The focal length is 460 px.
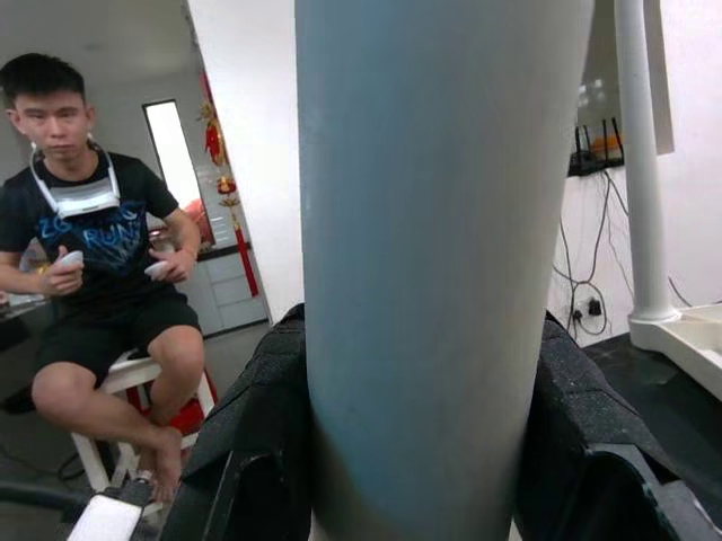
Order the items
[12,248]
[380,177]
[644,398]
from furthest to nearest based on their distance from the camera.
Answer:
[12,248], [644,398], [380,177]

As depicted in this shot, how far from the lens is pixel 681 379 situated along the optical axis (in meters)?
0.458

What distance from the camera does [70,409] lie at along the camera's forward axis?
105.5 centimetres

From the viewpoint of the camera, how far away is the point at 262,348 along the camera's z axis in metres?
0.076

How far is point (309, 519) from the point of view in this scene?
0.073 m

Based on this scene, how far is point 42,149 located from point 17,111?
97 mm

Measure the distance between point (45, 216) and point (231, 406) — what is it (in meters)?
1.410

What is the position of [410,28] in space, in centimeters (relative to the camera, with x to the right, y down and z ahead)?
(0.5, -2.7, 5.0)

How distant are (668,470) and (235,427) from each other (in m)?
0.055

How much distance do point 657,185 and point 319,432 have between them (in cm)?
60.5

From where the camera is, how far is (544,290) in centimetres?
6.1

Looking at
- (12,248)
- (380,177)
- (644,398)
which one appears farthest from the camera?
(12,248)

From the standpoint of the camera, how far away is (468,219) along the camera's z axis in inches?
2.10

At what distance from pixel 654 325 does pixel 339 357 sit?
0.578 metres

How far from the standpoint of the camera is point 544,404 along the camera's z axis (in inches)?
2.61

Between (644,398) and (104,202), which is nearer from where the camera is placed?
(644,398)

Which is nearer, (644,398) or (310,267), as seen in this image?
(310,267)

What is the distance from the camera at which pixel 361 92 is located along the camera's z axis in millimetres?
53

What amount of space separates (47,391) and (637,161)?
124.2cm

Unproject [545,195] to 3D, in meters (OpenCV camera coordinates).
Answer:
(0.023, -0.009, 0.056)

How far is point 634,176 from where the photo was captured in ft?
1.785

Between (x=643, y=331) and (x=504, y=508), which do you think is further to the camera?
(x=643, y=331)

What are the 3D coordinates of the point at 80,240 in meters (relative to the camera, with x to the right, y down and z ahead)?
(-0.769, -0.072, 1.231)
